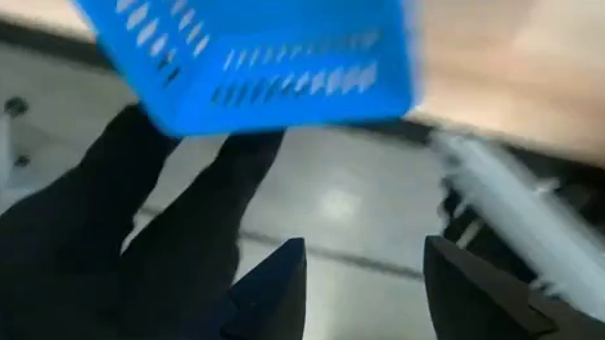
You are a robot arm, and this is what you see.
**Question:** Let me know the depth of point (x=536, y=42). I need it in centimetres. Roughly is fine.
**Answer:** Maybe 19 centimetres.

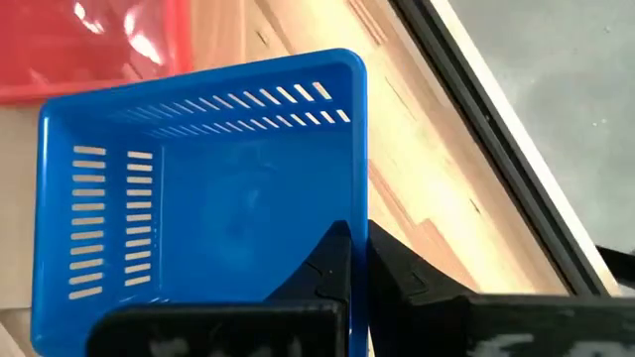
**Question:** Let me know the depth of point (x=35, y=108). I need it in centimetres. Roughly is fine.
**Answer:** Maybe 21 centimetres.

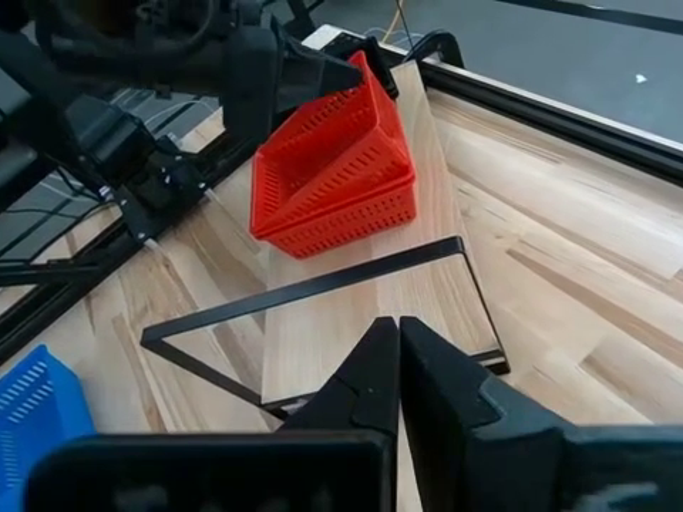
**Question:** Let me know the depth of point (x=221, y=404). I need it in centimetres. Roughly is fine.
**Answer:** Maybe 46 centimetres.

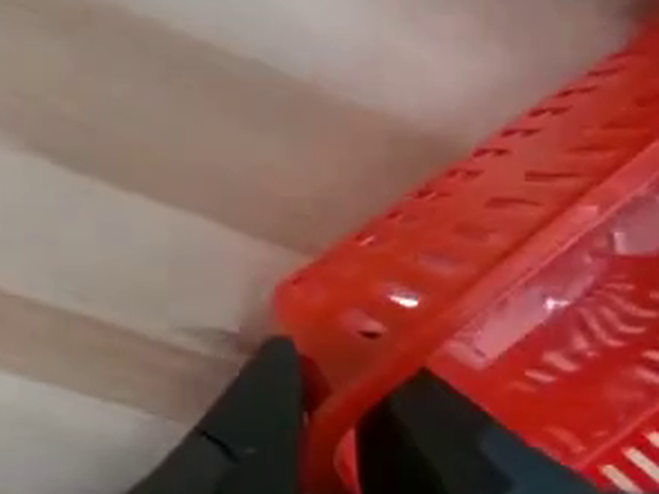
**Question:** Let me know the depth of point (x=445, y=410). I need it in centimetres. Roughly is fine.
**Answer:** Maybe 8 centimetres.

